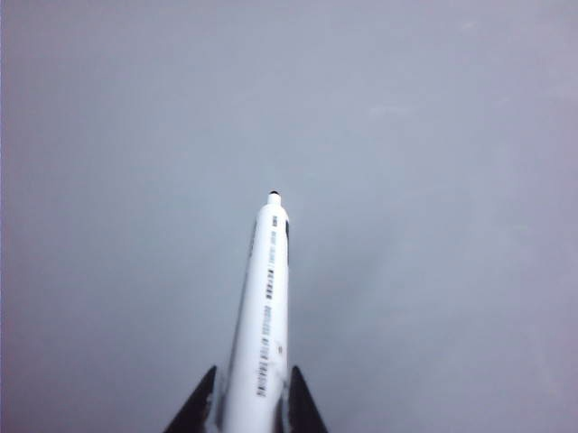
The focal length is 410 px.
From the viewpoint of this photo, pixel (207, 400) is 83 mm away.
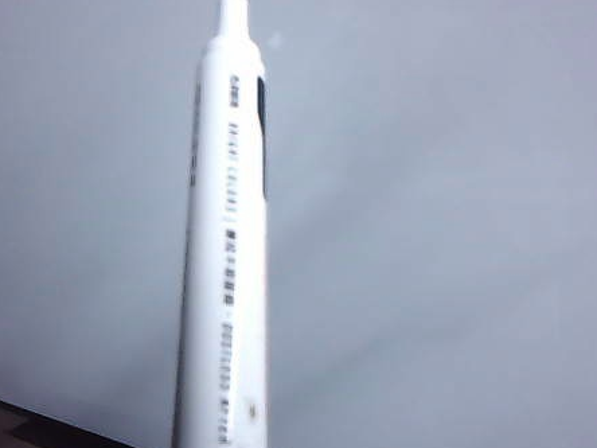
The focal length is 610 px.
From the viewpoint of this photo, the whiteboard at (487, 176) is 309 mm away.
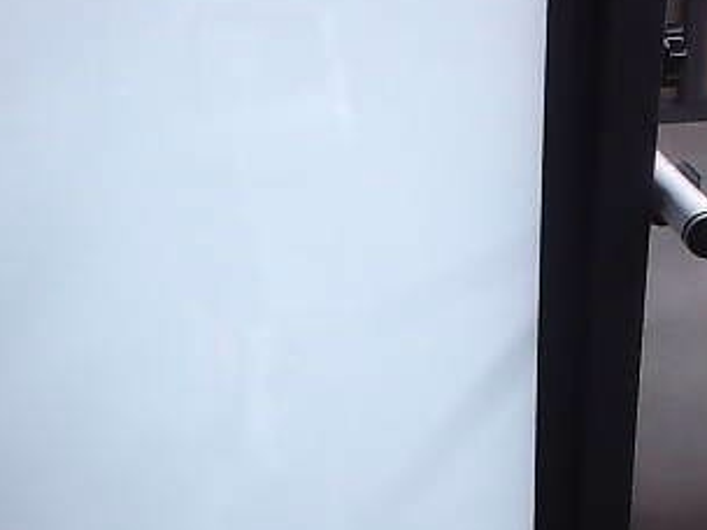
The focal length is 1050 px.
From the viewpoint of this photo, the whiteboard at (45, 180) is 396 mm away.
